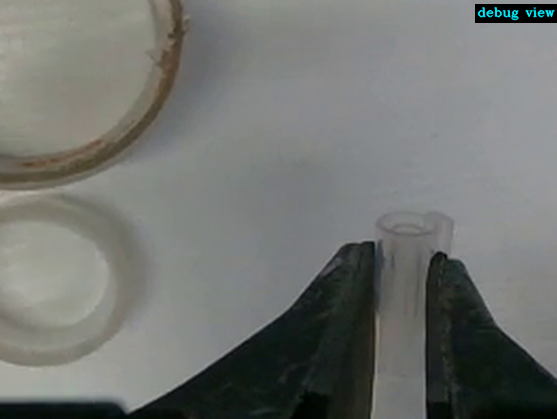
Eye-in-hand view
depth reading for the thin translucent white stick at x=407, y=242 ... 14.6 centimeters
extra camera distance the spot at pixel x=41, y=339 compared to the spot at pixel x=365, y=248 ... 12.8 centimeters
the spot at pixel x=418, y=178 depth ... 30.5 centimeters
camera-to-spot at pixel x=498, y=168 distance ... 31.2 centimeters
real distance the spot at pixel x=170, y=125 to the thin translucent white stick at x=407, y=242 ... 15.0 centimeters
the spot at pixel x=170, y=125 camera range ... 28.1 centimeters
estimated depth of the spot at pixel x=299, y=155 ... 29.3 centimeters
